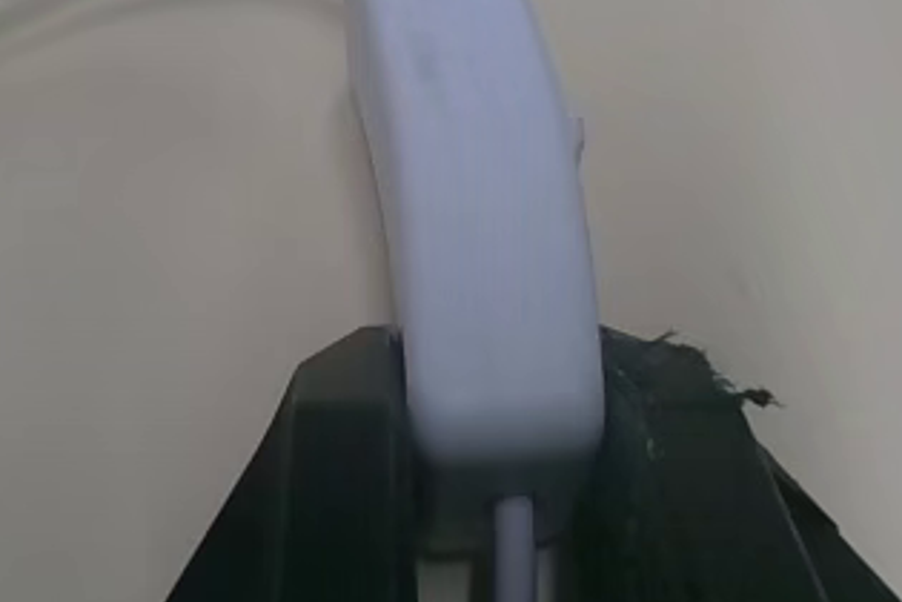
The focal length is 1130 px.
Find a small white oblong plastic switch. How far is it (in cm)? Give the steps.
Location: (468, 127)
Edges: (387, 226), (579, 194)
Size in the image = sqrt((579 - 387)**2 + (226 - 194)**2) = 195 px
True size ~ 1.5 cm
Distance from the camera = focal length * true size / size in the image = 1130 * 1.5 / 195 = 8.7 cm
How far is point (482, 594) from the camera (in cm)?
9.2
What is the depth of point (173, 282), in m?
0.117
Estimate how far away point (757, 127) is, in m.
0.120
